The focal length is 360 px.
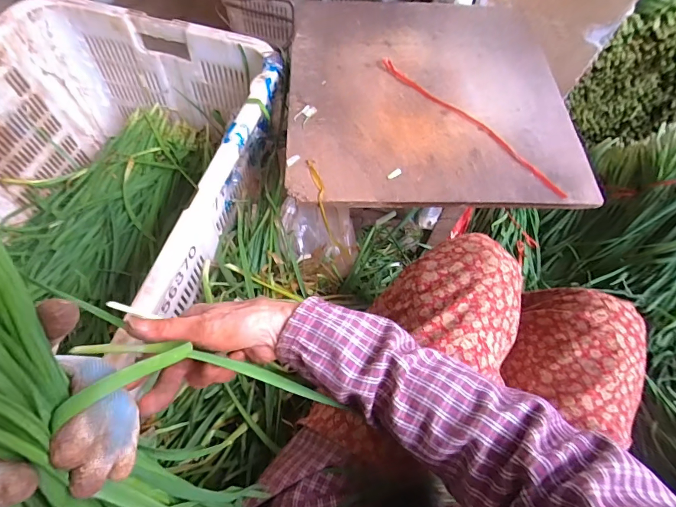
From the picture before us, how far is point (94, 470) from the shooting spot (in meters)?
0.187

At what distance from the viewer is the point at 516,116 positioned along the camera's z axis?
544 mm

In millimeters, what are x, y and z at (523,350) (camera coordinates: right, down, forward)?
(249, 131, 490)

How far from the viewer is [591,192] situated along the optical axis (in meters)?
0.489

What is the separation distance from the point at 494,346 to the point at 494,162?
26.0 cm

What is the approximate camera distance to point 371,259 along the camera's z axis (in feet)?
2.601

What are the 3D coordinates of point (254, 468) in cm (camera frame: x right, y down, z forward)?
(-10.3, 26.5, 45.1)

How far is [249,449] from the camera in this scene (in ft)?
1.522

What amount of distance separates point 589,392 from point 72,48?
0.997 meters

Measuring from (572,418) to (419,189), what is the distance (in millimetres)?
317

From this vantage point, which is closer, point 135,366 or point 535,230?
point 135,366

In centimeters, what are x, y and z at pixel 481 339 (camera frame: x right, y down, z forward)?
(14.7, 8.8, 37.5)

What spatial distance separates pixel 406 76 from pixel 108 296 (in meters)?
0.584

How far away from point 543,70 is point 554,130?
121mm

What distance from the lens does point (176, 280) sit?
49.1 centimetres

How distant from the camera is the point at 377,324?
0.315m

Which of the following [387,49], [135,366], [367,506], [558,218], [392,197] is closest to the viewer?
[135,366]

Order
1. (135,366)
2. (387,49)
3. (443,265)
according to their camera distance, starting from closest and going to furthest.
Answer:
(135,366), (443,265), (387,49)

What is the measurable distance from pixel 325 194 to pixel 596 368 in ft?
1.251

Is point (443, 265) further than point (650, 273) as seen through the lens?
No

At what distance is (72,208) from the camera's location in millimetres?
661

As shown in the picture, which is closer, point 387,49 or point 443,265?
point 443,265

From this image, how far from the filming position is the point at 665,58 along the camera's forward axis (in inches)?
27.19
